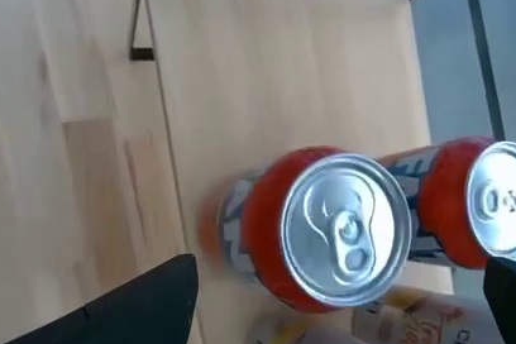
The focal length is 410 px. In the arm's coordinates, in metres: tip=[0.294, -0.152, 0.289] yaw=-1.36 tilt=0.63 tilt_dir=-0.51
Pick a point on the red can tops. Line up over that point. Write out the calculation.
Red can tops: pixel (335, 232)
Going straight down, the gripper lands at: (303, 265)
Offset right in the image ≈ 0.012 m
Offset up in the image ≈ 0.012 m
Image right, in the arm's axes = (cos(yaw), sin(yaw)) = (cos(-1.36), sin(-1.36)) = (0.209, -0.978)
Image up, in the arm's axes = (-sin(yaw), cos(yaw)) = (0.978, 0.209)
Move = offset right * image right + offset up * image up = 0.012 * (0.209, -0.978) + 0.012 * (0.978, 0.209) = (0.014, -0.009) m
Goal = tip + move = (0.294, -0.152) + (0.014, -0.009) = (0.308, -0.161) m
Length of the move = sqrt(0.014^2 + (-0.009)^2) = 0.017 m
Already lined up (within 0.02 m)? 0.017 < 0.02, so yes
